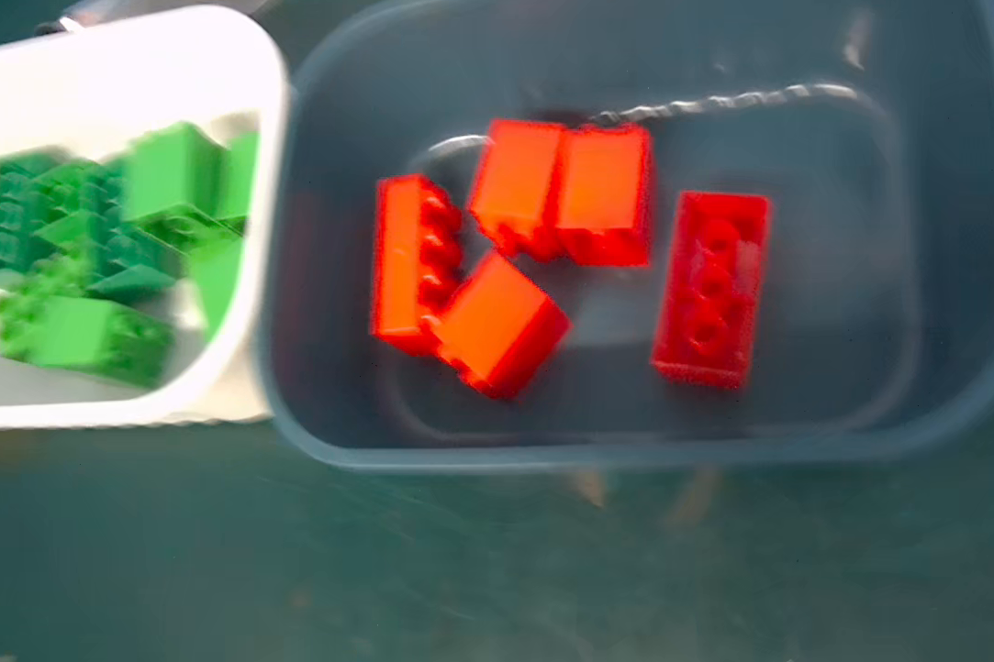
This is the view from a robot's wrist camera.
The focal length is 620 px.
- If a card slides sideways across the lens and the small square green studded brick at (103, 339) is still visible after the red lego at (702, 350) is hidden, which side did the card come from, left or right?
1: right
2: left
- 1
- Which way would a fan aimed from the red lego at (702, 350) at the small square green studded brick at (103, 339) push the air, left or right as seen by the camera?
1: left
2: right
- 1
